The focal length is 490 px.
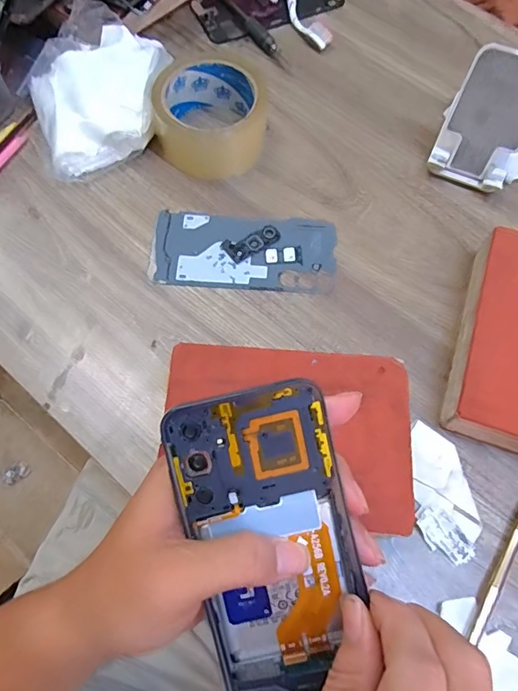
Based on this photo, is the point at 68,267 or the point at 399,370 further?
the point at 68,267

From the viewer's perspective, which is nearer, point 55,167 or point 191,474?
point 191,474

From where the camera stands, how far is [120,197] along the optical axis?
42.7 cm

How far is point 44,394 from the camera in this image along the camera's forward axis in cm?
36.1

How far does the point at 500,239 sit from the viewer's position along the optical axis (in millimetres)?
370

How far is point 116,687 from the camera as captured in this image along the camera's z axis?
398 millimetres

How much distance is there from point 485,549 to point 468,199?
0.287 m

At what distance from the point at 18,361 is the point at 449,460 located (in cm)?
32.4

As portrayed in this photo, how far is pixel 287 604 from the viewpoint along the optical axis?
238 mm

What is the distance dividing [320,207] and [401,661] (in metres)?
0.342

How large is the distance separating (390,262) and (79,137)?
0.931 ft

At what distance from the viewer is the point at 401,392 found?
32.4 cm

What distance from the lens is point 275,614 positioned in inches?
9.38

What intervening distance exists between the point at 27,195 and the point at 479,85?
1.265 feet

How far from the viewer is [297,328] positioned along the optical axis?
38.6 cm

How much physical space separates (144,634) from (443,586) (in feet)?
0.662

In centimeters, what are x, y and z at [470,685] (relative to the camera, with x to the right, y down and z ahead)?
(8.0, 12.8, 18.3)

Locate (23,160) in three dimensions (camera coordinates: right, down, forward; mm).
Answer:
(-212, -166, 437)

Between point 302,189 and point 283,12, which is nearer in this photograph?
point 302,189

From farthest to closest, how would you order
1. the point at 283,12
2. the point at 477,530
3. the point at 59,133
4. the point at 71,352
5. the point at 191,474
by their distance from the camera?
the point at 283,12
the point at 59,133
the point at 71,352
the point at 477,530
the point at 191,474

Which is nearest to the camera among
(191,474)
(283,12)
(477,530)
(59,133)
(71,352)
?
(191,474)

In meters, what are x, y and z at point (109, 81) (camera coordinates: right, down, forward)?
(-0.134, -0.236, 0.436)

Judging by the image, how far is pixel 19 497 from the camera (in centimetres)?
104.4
